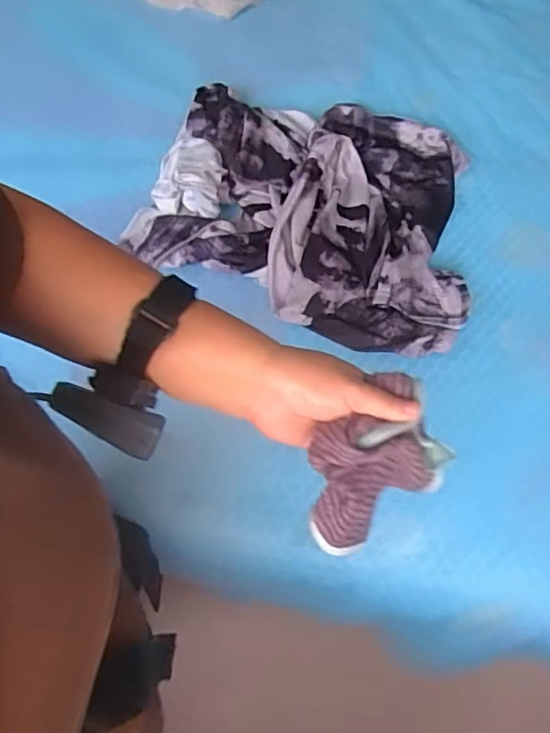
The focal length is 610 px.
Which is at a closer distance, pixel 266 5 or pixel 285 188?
pixel 285 188

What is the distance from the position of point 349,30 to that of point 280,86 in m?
0.224

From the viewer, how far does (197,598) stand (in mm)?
1289

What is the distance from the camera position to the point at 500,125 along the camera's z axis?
1062 millimetres

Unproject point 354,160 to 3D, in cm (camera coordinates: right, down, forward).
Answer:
(13.7, -33.8, 96.3)

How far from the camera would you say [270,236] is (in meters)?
0.921

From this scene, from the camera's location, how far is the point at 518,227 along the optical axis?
962mm

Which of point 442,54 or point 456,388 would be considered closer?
point 456,388

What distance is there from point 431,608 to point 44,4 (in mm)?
1301

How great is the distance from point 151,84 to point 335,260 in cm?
56.9

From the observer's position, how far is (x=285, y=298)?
0.863 m

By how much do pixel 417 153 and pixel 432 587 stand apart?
696 mm

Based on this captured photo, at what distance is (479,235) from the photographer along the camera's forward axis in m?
0.951

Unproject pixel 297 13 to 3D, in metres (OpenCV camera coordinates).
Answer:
(0.057, -0.746, 1.236)

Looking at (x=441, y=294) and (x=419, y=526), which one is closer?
(x=419, y=526)

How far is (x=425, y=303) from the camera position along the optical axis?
0.858m

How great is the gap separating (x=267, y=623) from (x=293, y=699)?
14.7 cm

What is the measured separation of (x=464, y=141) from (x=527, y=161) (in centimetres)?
12.5

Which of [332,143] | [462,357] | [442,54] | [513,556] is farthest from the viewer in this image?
[442,54]

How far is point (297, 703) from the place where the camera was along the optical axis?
1258 millimetres

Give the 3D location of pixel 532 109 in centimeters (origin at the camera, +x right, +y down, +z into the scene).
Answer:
(50.5, -49.9, 109.6)

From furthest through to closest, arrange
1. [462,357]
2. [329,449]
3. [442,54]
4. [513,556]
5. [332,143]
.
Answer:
[442,54]
[332,143]
[462,357]
[513,556]
[329,449]

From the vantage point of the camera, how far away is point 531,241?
3.116ft
